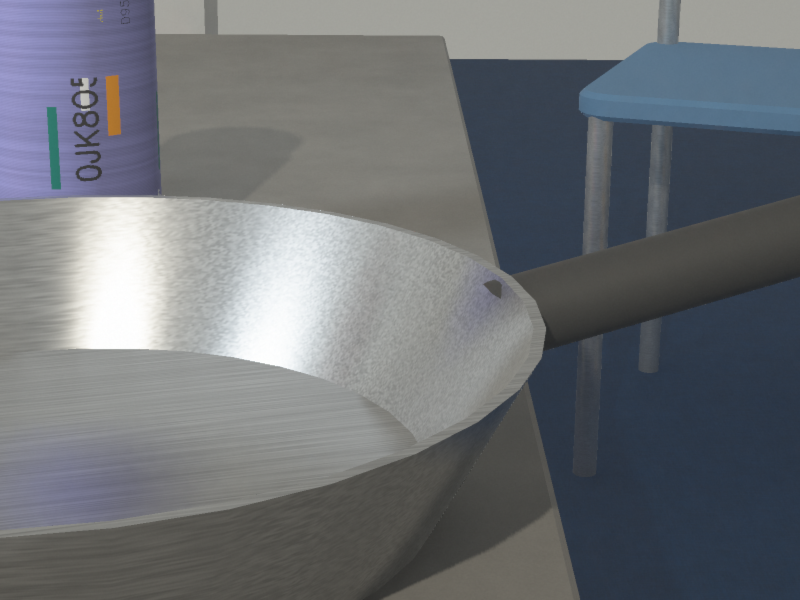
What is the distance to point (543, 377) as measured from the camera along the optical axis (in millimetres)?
2243

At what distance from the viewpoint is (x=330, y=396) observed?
45.2 centimetres

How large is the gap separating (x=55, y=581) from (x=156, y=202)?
226mm

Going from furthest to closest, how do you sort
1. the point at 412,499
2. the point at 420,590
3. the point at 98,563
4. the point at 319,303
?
the point at 319,303, the point at 420,590, the point at 412,499, the point at 98,563

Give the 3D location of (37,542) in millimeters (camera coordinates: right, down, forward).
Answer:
(-62, 42, 278)

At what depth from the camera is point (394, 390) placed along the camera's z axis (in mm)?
443

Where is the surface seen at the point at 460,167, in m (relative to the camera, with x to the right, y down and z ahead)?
(0.028, -0.061, 0.745)

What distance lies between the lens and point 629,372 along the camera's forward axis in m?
2.265

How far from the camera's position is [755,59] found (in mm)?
2013

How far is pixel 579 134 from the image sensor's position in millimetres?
3788

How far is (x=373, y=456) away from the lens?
412 mm

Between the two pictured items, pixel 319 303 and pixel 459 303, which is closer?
pixel 459 303

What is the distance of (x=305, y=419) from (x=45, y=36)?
0.176 meters

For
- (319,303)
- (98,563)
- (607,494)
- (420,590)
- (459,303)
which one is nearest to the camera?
(98,563)

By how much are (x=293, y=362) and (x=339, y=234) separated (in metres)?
0.040

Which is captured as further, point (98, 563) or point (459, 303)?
point (459, 303)

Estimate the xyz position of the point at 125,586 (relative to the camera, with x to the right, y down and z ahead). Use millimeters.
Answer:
(-50, 52, 293)

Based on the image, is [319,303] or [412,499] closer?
[412,499]

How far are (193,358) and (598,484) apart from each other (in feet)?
4.810

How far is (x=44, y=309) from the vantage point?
1.605ft

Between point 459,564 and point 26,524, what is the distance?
10.0 cm

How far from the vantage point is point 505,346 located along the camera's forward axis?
0.397 m

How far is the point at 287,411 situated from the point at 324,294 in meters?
0.047
